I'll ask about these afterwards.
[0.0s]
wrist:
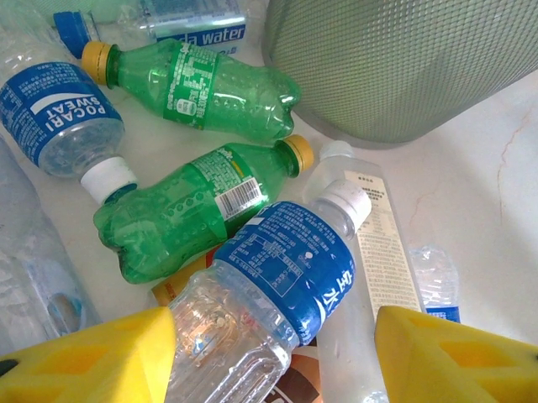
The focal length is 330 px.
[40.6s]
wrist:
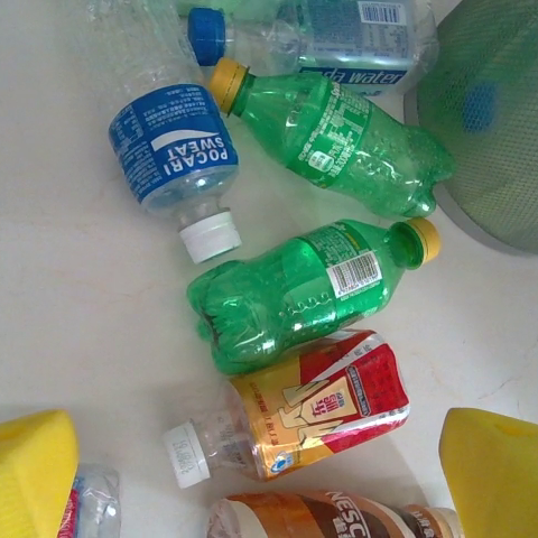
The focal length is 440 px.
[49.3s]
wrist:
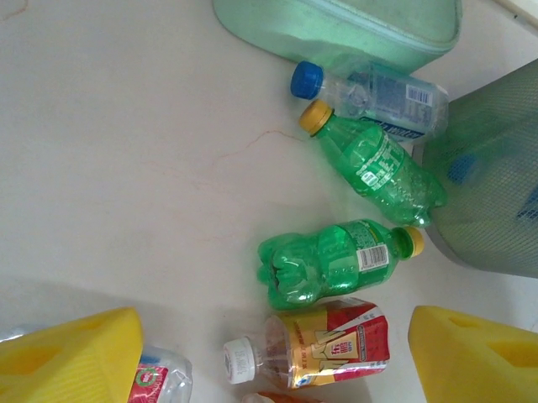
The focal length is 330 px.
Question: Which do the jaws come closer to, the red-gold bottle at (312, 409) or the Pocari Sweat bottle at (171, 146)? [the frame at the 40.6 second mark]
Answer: the red-gold bottle

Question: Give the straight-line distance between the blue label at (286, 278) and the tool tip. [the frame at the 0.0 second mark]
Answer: 5.2 cm

